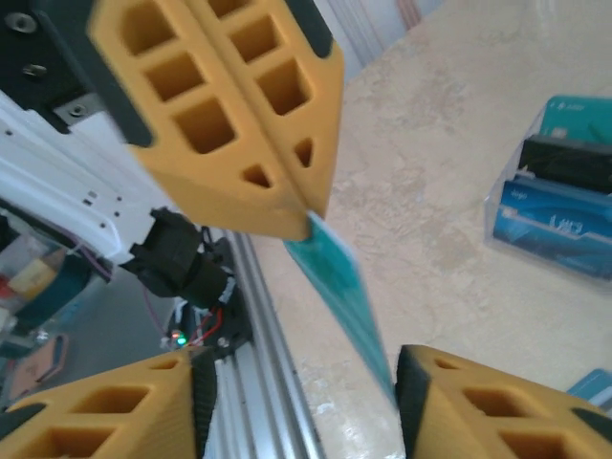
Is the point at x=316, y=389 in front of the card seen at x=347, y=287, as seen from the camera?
Nope.

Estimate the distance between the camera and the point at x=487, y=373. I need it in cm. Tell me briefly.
Roughly 7.5 cm from the viewpoint.

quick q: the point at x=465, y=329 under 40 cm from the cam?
Yep.

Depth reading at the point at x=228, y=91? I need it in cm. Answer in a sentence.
Its depth is about 7.8 cm.

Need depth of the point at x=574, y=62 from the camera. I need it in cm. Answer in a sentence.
The camera is 41.3 cm from the point at x=574, y=62.

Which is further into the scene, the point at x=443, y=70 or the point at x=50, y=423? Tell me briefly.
Farther: the point at x=443, y=70

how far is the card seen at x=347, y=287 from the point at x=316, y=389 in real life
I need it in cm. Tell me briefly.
About 31.4 cm apart.

